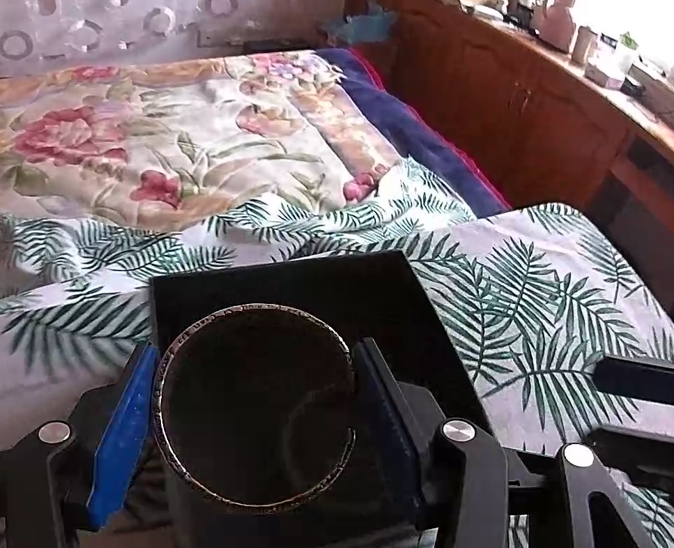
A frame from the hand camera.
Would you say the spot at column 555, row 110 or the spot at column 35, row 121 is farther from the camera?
The spot at column 555, row 110

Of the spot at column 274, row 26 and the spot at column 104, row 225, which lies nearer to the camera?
The spot at column 104, row 225

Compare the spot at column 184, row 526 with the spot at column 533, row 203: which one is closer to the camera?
The spot at column 184, row 526

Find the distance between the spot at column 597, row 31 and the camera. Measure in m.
1.2 m

